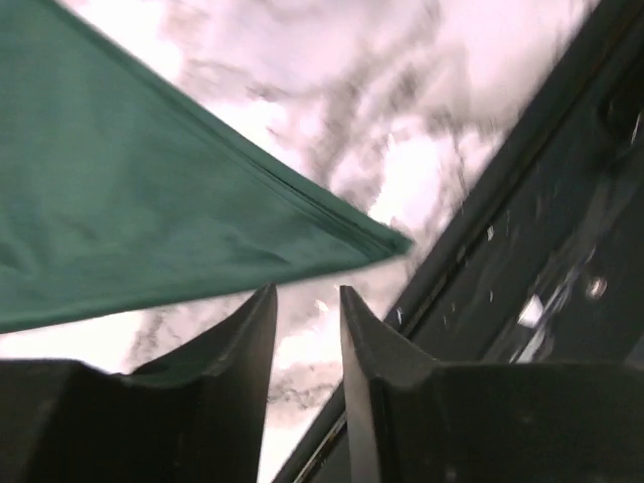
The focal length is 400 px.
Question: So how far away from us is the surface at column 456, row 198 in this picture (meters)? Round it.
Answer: about 0.22 meters

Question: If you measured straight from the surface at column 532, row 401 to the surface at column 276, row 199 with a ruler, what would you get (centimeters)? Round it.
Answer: about 18 centimeters

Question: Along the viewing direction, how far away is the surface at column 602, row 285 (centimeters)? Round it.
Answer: about 24 centimeters

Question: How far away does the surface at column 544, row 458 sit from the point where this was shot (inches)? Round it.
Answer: about 1 inch

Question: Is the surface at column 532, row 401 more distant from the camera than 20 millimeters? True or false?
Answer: true

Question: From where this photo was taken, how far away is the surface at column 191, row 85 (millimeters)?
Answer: about 200 millimeters

